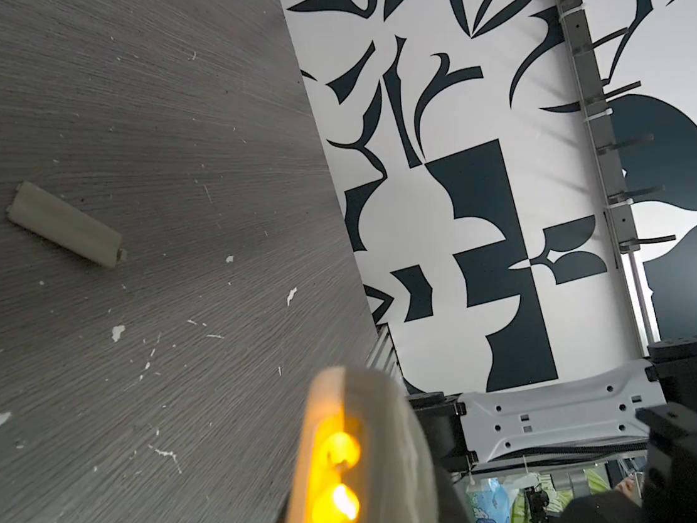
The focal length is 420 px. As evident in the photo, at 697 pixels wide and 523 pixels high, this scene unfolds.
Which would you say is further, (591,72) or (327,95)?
(327,95)

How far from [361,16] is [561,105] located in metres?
0.38

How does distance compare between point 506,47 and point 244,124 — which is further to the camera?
point 506,47

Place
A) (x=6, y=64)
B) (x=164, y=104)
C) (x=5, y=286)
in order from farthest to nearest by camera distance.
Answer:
(x=164, y=104), (x=6, y=64), (x=5, y=286)

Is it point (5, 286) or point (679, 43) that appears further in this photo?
point (679, 43)

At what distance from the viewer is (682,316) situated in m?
0.68

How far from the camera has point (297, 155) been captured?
614mm

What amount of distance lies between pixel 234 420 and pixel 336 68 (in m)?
0.62

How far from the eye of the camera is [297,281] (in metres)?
0.51

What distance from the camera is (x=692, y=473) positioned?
11.0cm

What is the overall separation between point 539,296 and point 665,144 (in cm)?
30.0

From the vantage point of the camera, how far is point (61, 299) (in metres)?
0.23

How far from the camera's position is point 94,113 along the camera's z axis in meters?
0.28

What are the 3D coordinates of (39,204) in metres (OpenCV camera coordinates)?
(-0.163, -0.029, 0.231)

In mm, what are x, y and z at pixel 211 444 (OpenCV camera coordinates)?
(-98, 123, 311)

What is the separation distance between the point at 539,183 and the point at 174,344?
635 mm

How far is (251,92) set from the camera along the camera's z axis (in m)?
0.52

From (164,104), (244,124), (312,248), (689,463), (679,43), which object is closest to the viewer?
(689,463)

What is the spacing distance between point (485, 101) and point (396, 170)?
0.612 feet

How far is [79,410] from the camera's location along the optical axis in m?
0.23

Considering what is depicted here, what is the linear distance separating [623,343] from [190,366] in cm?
72.3

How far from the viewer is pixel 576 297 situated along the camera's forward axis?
72.4 cm

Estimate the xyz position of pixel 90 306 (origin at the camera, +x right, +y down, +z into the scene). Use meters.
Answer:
(-0.146, 0.023, 0.248)
